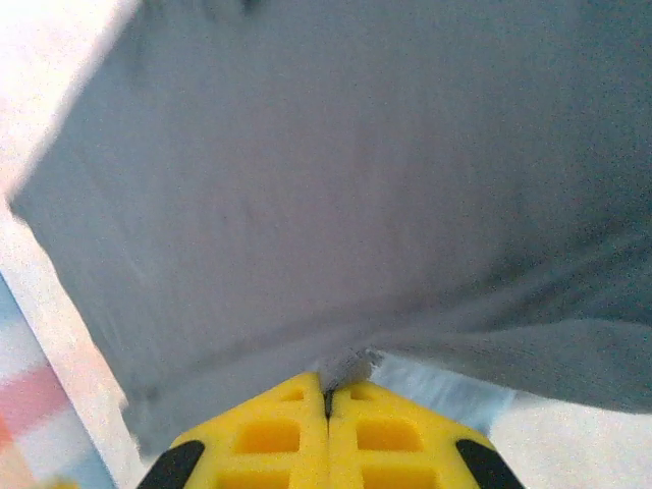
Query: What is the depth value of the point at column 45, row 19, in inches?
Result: Approximately 13.8 inches
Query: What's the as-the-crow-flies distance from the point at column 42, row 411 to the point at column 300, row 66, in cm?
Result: Approximately 72.7 centimeters
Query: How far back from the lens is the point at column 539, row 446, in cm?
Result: Approximately 22.9 centimeters
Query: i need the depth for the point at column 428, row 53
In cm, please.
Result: Approximately 19.5 centimeters
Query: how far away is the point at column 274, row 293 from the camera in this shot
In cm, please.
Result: Approximately 30.6 centimeters
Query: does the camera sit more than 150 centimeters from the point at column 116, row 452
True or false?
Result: False
